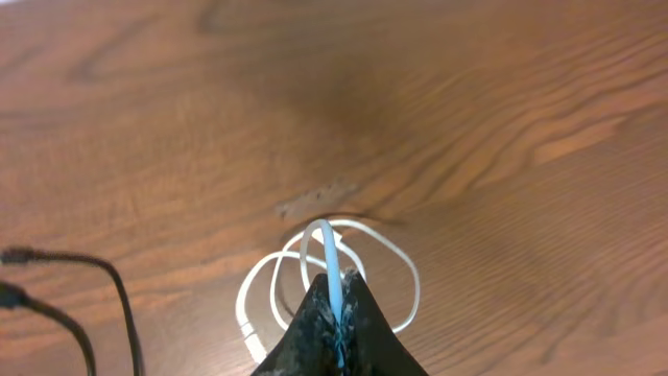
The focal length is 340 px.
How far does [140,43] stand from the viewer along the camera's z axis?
35.6 centimetres

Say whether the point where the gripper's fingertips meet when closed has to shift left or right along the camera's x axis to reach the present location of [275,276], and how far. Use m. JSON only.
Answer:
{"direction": "left", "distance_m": 0.053}

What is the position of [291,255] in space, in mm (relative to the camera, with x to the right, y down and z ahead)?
(-38, 66, 327)

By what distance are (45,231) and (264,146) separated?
22.3cm

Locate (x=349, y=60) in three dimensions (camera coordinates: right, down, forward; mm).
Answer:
(19, -136, 363)

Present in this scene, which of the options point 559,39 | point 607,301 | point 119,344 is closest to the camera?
point 119,344

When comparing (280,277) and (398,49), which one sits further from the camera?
(398,49)

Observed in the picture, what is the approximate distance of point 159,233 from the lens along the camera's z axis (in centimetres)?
32.5

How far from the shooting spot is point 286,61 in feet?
1.180

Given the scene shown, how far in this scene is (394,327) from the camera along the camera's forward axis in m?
0.320

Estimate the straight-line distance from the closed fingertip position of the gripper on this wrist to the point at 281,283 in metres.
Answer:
0.239

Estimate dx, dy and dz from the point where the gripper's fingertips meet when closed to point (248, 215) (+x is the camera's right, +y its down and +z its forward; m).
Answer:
(-0.080, -0.006, 0.237)

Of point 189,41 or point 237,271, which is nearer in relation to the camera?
point 237,271

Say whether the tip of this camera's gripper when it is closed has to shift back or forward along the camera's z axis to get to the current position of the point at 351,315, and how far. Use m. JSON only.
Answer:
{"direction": "back", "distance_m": 0.023}

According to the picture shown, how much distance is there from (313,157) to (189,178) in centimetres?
12.5

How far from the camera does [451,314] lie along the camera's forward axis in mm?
324

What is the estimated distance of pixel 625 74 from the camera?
1.228 feet

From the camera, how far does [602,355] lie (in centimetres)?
32.4

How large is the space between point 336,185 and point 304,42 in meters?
0.160

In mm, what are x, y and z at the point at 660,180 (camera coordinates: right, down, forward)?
(348, -7, 355)

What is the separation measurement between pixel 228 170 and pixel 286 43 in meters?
0.151

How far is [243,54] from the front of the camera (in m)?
0.359

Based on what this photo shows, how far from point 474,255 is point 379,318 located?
29.6cm

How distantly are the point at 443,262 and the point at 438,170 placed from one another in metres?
0.092

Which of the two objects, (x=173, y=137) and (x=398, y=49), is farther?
(x=398, y=49)

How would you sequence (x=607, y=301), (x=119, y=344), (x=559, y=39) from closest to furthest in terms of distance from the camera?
1. (x=119, y=344)
2. (x=607, y=301)
3. (x=559, y=39)

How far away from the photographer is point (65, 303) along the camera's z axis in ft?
1.020
